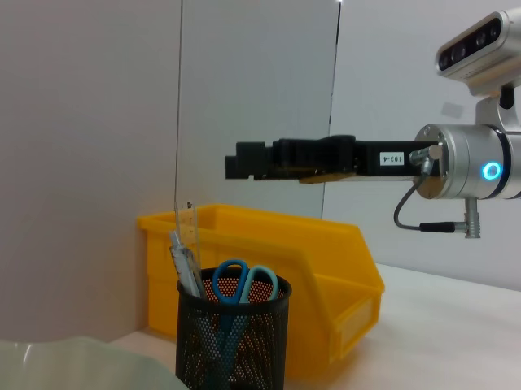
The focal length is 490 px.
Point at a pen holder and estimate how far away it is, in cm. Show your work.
Position in the image: (230, 344)
Endpoints: (178, 328), (287, 329)
Span in the image = sqrt((287 - 178)^2 + (329 - 328)^2) = 109 px
Real span: about 7.6 cm
Depth = focal length * real span / span in the image = 490 * 7.6 / 109 = 34.2 cm
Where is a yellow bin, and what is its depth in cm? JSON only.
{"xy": [322, 256], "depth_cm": 53.9}
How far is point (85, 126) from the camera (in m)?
0.431
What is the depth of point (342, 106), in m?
0.852
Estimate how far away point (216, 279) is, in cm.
38.8
